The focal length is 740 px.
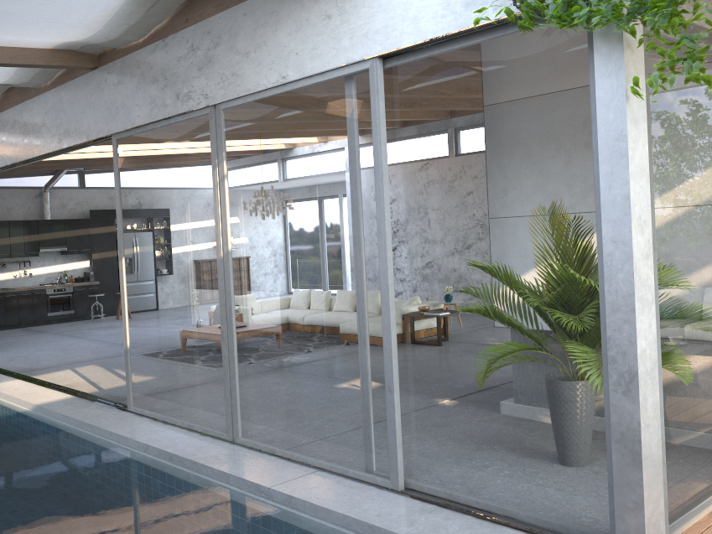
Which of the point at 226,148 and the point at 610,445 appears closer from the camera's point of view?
the point at 610,445

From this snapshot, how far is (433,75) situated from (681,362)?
2118 mm

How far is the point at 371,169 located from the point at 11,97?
6.47 meters

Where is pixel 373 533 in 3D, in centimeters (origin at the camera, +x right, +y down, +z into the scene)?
(10, 150, 424)

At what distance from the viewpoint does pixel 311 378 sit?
5.28m

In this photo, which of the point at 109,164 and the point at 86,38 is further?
the point at 109,164

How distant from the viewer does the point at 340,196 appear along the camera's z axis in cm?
493

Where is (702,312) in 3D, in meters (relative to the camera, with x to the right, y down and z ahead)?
(1.93, 0.25, 4.17)

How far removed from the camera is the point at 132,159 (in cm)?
698

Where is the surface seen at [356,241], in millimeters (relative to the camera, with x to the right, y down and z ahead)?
(0, -170, 4852)

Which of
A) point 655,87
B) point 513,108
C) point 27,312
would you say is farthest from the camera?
point 27,312

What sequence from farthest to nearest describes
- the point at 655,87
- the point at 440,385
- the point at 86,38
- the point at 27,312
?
the point at 27,312 > the point at 86,38 > the point at 440,385 > the point at 655,87

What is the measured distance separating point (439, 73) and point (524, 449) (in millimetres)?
2202

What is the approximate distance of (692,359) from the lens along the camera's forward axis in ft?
13.4

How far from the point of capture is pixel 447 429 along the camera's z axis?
4.51 meters

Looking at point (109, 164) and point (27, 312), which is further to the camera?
point (109, 164)

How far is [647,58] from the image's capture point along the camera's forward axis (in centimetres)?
365

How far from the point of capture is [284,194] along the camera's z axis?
536cm

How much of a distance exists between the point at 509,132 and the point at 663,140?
784mm

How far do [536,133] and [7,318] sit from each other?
47.0 feet

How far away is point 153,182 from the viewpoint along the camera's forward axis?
672cm

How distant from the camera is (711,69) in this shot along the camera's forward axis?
14.1 ft

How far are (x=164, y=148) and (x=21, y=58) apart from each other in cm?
174
